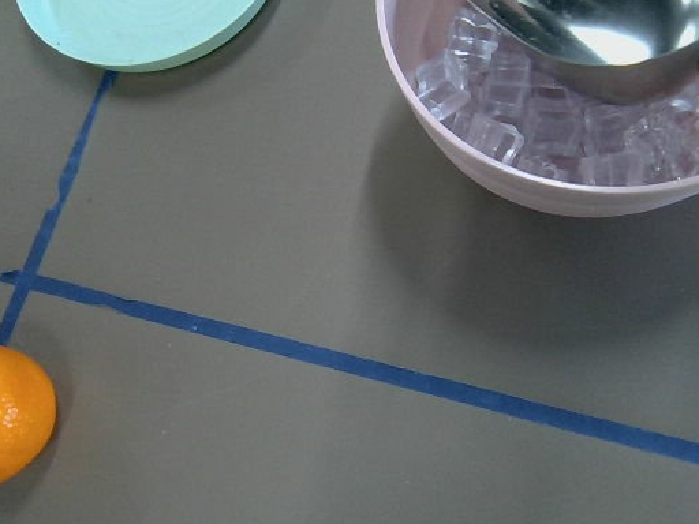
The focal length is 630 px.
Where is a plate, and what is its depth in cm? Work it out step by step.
Position in the image: (123, 32)
Edges: (34, 32), (238, 32)
Size in pixels = 238 - 34 = 204 px
Actual size ≈ 13.6 cm
Distance = focal length * actual size / size in pixels = 630 * 13.6 / 204 = 42.0 cm
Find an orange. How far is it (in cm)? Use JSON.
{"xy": [2, 390], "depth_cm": 31.8}
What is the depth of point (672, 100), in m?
0.296
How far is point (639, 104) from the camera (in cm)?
28.8
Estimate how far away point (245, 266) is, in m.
0.361
